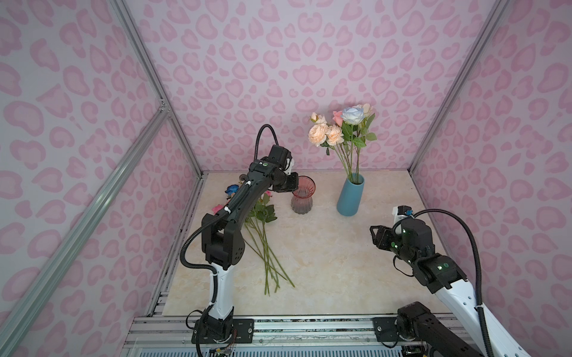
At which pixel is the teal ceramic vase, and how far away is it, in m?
(348, 204), 1.034 m
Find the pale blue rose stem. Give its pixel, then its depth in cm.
(352, 116), 73.2 cm
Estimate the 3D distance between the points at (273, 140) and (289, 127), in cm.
27.2
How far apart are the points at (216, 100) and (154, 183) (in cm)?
43.0
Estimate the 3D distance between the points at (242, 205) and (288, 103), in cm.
59.2
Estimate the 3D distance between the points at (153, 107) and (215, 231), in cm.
64.7
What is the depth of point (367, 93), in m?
0.945
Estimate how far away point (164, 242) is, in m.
0.961
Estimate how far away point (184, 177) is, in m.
1.140
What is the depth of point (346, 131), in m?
0.787
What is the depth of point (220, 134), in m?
1.094
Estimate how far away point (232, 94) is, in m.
0.947
